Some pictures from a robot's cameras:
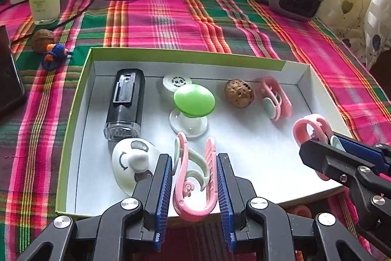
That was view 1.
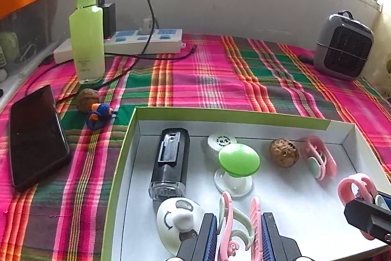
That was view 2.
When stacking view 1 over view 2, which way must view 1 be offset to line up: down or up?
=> down
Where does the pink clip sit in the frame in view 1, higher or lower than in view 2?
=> higher
